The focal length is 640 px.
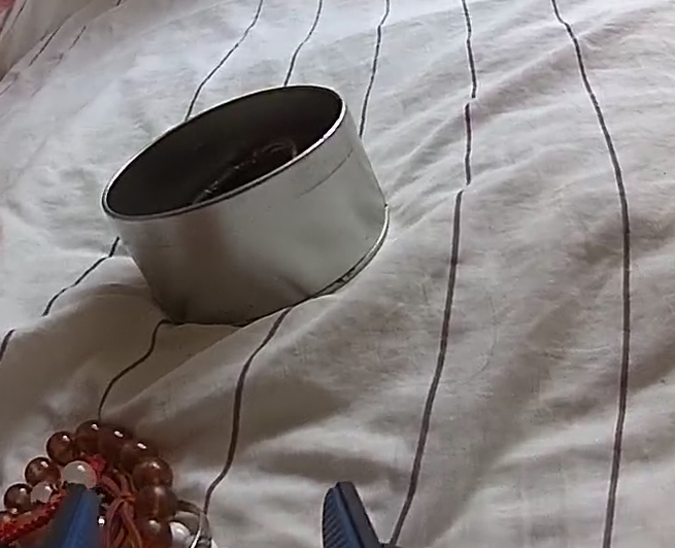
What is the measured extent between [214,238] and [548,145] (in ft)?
0.403

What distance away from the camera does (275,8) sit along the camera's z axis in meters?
0.494

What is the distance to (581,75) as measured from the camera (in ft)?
0.848

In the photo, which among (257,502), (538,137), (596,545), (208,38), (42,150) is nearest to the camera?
(596,545)

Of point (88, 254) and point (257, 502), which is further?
point (88, 254)

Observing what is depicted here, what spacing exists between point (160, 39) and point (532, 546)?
1.709ft

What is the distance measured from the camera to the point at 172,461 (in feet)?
0.577

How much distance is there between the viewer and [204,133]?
0.876ft

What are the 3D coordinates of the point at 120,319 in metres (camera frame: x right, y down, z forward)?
(-0.079, 0.016, 0.221)

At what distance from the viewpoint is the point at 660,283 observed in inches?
6.45

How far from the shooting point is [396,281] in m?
0.187

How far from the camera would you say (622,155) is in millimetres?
201

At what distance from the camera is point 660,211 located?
177mm

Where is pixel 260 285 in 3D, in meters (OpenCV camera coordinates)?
(-0.025, 0.004, 0.208)

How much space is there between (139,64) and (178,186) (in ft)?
0.880

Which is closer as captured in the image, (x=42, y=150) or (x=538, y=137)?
(x=538, y=137)

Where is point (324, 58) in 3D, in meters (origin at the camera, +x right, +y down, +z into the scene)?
(-0.004, -0.130, 0.367)

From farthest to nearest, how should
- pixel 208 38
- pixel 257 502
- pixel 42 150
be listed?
pixel 208 38 → pixel 42 150 → pixel 257 502

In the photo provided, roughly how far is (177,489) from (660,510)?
0.420 feet

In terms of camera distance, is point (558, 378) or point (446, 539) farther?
point (558, 378)

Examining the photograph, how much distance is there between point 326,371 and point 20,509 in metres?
0.108

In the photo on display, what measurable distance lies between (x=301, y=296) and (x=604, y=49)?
18.9cm

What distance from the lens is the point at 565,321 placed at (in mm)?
167
